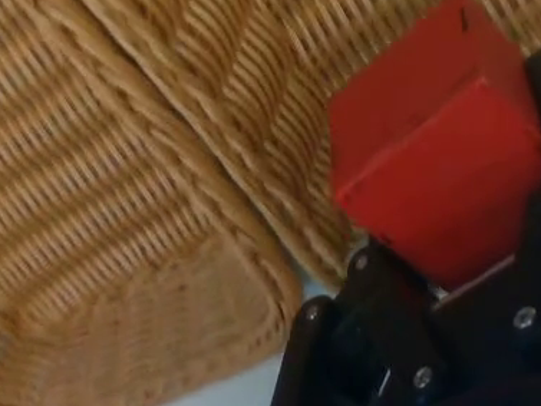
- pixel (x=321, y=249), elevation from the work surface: 6 centimeters.
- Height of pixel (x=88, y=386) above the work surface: 5 centimeters.
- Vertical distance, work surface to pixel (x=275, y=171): 5 centimeters.
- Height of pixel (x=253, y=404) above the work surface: 0 centimeters.
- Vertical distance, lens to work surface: 32 centimeters.
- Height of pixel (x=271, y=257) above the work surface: 6 centimeters.
